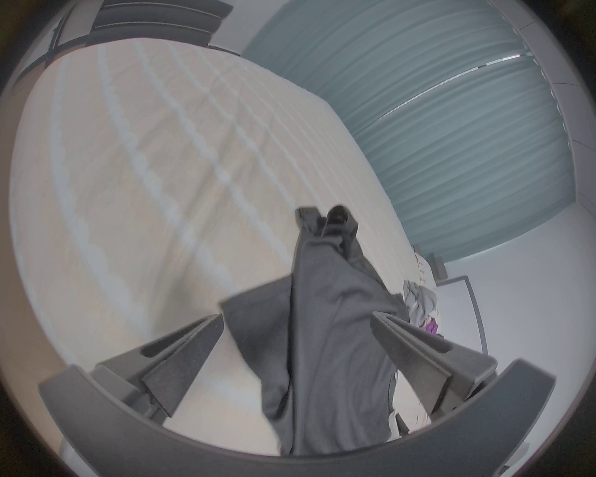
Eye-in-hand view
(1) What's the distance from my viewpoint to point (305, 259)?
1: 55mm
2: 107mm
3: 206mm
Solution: 3
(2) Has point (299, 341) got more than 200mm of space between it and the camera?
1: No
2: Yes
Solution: 1
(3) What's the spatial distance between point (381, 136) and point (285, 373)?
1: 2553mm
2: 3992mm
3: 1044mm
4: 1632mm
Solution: 4
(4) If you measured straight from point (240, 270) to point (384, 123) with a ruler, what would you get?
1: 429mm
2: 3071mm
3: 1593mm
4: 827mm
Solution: 3
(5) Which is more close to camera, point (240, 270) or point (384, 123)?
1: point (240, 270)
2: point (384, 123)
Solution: 1
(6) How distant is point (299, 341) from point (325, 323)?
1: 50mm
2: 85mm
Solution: 1
